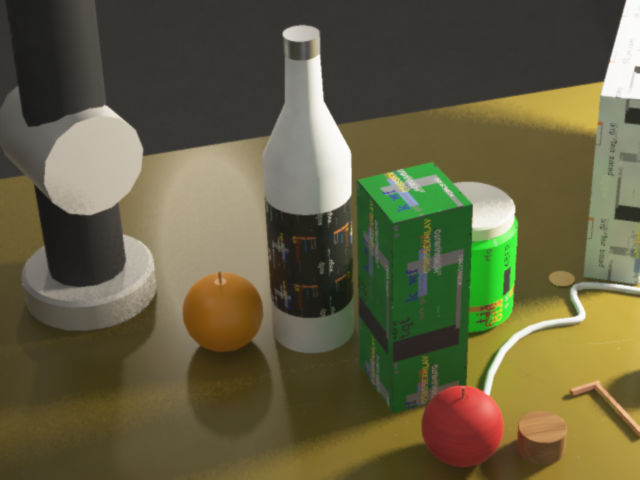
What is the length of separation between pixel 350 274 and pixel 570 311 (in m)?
0.22

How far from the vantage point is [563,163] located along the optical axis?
151.8 centimetres

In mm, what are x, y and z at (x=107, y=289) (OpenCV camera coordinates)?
(-199, 46, 1285)

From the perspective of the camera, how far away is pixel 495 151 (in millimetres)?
1544

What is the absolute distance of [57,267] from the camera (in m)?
1.29

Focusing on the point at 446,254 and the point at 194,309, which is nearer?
the point at 446,254

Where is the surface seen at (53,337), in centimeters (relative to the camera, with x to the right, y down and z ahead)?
(-24.9, 9.1, 128.4)

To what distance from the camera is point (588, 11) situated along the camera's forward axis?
3.52 meters

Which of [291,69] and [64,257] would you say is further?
[64,257]

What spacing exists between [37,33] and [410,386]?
17.02 inches

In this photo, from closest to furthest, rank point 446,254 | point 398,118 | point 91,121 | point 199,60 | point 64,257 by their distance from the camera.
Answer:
point 446,254 → point 91,121 → point 64,257 → point 398,118 → point 199,60

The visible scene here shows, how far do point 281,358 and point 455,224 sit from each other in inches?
9.48

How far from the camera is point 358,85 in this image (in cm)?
321.5

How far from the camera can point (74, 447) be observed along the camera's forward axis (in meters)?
1.16

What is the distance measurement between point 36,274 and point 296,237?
282mm

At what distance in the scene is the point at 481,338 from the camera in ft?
4.14

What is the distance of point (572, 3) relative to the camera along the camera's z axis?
140.13 inches
